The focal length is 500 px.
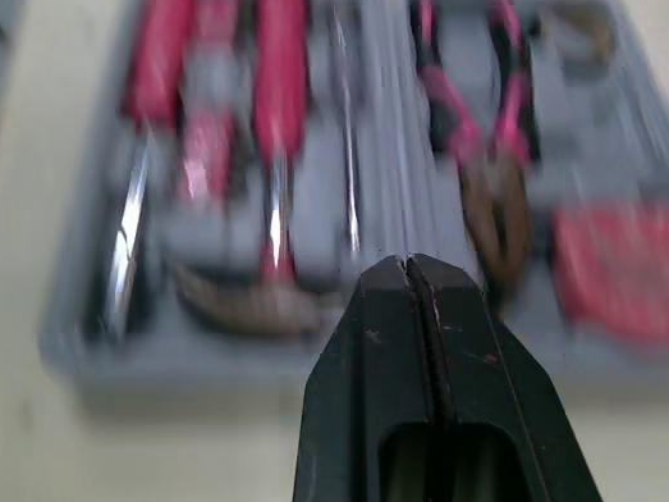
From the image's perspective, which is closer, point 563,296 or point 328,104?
point 563,296

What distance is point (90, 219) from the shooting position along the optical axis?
0.18 m

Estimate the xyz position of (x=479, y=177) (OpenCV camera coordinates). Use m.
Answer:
(0.057, -0.029, 0.195)

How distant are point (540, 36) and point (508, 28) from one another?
17mm

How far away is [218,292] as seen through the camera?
0.557 ft

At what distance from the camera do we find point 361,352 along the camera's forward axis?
65mm

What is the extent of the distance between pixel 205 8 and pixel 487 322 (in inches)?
8.81

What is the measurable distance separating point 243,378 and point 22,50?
7.66 inches

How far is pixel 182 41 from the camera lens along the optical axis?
0.728ft

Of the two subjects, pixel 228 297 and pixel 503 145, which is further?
pixel 503 145

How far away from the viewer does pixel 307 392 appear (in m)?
0.07

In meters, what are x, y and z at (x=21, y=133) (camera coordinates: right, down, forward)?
(-0.132, -0.050, 0.215)

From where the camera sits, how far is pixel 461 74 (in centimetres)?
22.4

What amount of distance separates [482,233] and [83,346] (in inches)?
5.56

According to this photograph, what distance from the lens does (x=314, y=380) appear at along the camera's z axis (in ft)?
0.21

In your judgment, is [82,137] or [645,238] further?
[82,137]

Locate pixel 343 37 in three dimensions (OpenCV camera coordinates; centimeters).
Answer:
(0.4, -9.8, 22.6)

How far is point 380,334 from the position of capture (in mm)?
67

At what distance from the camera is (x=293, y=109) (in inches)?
8.12

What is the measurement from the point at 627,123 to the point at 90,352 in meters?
0.23
